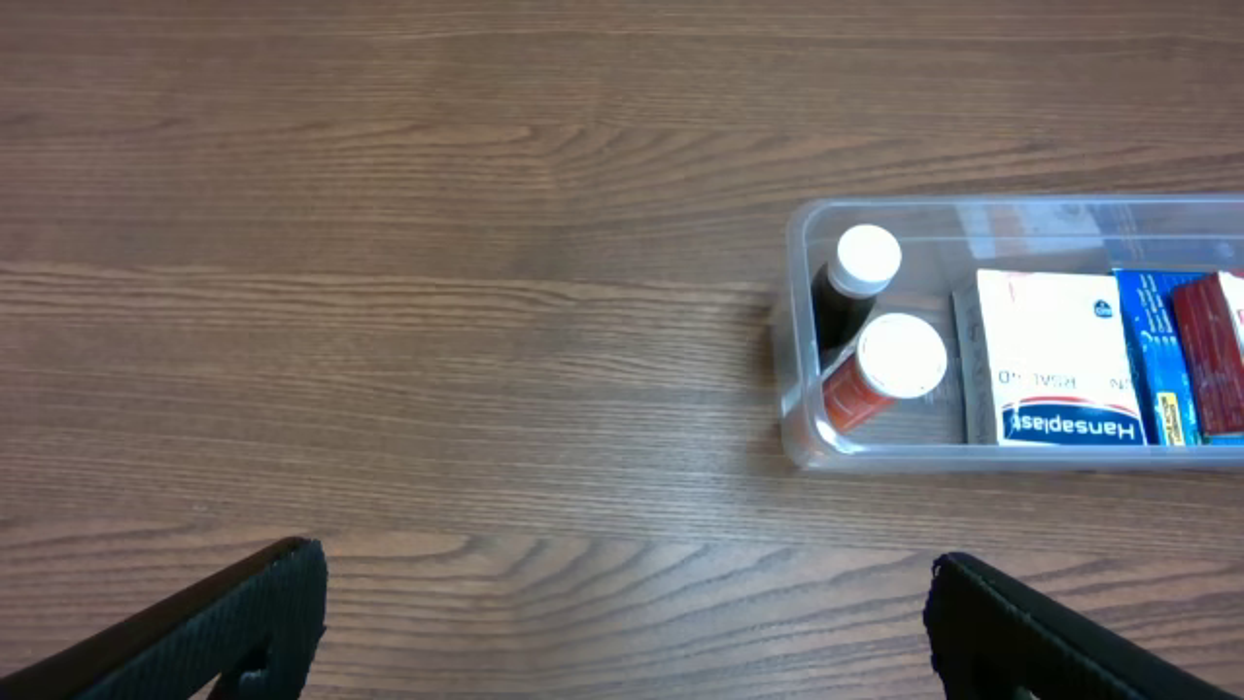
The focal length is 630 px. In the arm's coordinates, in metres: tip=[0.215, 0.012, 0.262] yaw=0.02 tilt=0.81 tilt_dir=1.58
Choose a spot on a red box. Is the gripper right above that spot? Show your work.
Red box: at (1211, 298)
Spot straight below the gripper: (617, 580)
Gap right in the image ≈ 0.320 m
Gap up in the image ≈ 0.144 m
Image right, in the arm's axes = (cos(yaw), sin(yaw)) = (cos(0.02), sin(0.02)) = (1.000, 0.020)
Image up, in the arm's axes = (-sin(yaw), cos(yaw)) = (-0.020, 1.000)
Move = gap right · image right + gap up · image up = 0.320 · (1.000, 0.020) + 0.144 · (-0.020, 1.000) = (0.317, 0.150) m
Goal = tip + move = (0.215, 0.012) + (0.317, 0.150) = (0.532, 0.162) m
Length of the move = √(0.317² + 0.150²) = 0.351 m
Lined up (within 0.02 m)? 0.351 ≥ 0.02, so no
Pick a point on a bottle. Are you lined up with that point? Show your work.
Bottle: at (852, 279)
Spot straight below the gripper: (617, 580)
Gap right in the image ≈ 0.106 m
Gap up in the image ≈ 0.130 m
Image right, in the arm's axes = (cos(yaw), sin(yaw)) = (cos(0.02), sin(0.02)) = (1.000, 0.020)
Image up, in the arm's axes = (-sin(yaw), cos(yaw)) = (-0.020, 1.000)
Move = gap right · image right + gap up · image up = 0.106 · (1.000, 0.020) + 0.130 · (-0.020, 1.000) = (0.103, 0.132) m
Goal = tip + move = (0.215, 0.012) + (0.103, 0.132) = (0.318, 0.144) m
Length of the move = √(0.103² + 0.132²) = 0.167 m
Lined up (within 0.02 m)? 0.167 ≥ 0.02, so no
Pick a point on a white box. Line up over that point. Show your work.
White box: at (1038, 319)
Spot straight below the gripper: (617, 580)
Gap right in the image ≈ 0.239 m
Gap up in the image ≈ 0.139 m
Image right, in the arm's axes = (cos(yaw), sin(yaw)) = (cos(0.02), sin(0.02)) = (1.000, 0.020)
Image up, in the arm's axes = (-sin(yaw), cos(yaw)) = (-0.020, 1.000)
Move = gap right · image right + gap up · image up = 0.239 · (1.000, 0.020) + 0.139 · (-0.020, 1.000) = (0.236, 0.144) m
Goal = tip + move = (0.215, 0.012) + (0.236, 0.144) = (0.451, 0.156) m
Length of the move = √(0.236² + 0.144²) = 0.276 m
Lined up before the move (within 0.02 m)? 0.276 ≥ 0.02, so no
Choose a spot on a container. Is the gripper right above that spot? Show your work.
Container: at (1031, 234)
Spot straight below the gripper: (617, 580)
Gap right in the image ≈ 0.224 m
Gap up in the image ≈ 0.178 m
Image right, in the arm's axes = (cos(yaw), sin(yaw)) = (cos(0.02), sin(0.02)) = (1.000, 0.020)
Image up, in the arm's axes = (-sin(yaw), cos(yaw)) = (-0.020, 1.000)
Move = gap right · image right + gap up · image up = 0.224 · (1.000, 0.020) + 0.178 · (-0.020, 1.000) = (0.220, 0.182) m
Goal = tip + move = (0.215, 0.012) + (0.220, 0.182) = (0.435, 0.194) m
Length of the move = √(0.220² + 0.182²) = 0.286 m
Lined up (within 0.02 m)? 0.286 ≥ 0.02, so no
